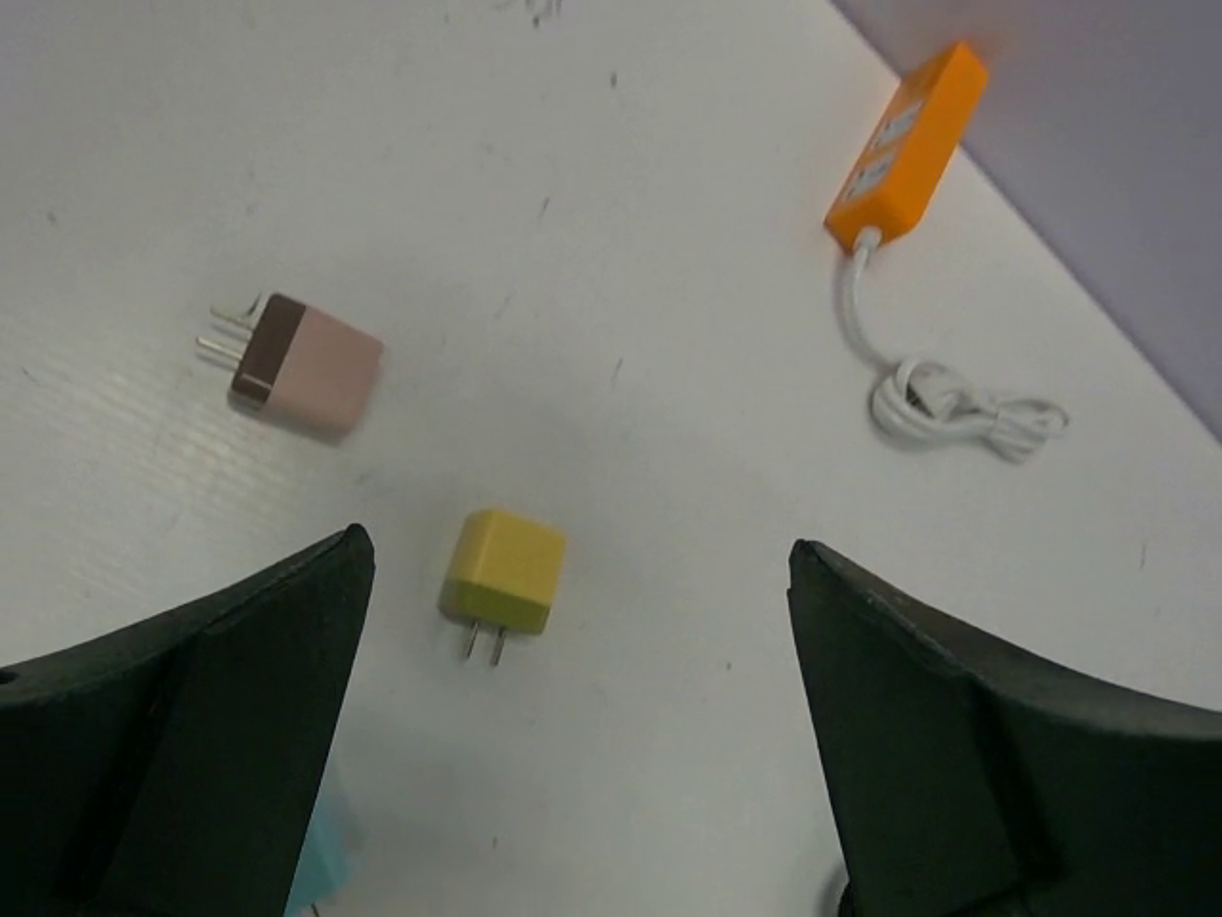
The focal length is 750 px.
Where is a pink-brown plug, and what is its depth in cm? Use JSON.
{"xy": [310, 363], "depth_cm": 27.7}
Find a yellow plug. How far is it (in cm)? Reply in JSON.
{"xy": [505, 572], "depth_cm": 30.4}
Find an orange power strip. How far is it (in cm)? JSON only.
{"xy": [907, 148], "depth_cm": 43.5}
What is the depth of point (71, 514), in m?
0.256
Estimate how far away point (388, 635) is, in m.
0.305
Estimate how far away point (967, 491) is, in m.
0.502
